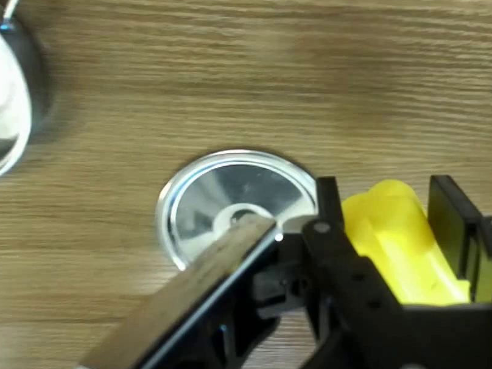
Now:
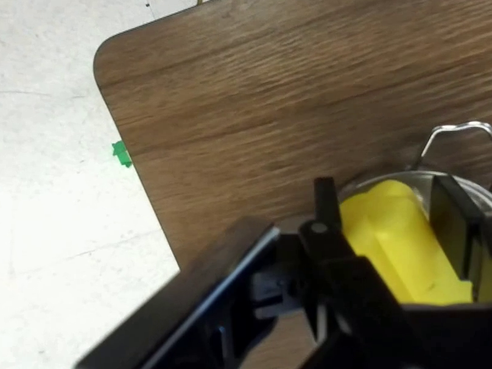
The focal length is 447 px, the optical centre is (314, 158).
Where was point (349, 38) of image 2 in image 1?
out of view
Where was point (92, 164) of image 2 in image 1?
out of view
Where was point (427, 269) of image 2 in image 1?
moved
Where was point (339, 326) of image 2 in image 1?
on the gripper
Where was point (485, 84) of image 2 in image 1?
out of view
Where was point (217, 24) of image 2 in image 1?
out of view
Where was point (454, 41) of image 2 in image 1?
out of view
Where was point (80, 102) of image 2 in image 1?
out of view
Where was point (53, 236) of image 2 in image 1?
out of view
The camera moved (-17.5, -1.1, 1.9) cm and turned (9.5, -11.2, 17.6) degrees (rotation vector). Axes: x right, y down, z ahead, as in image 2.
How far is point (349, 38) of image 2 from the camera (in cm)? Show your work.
In image 1: out of view, so can't triangulate
Depth by eye ~ 20.5 cm
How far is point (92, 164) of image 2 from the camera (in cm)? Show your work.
In image 1: out of view, so can't triangulate
Depth by eye ~ 100.7 cm
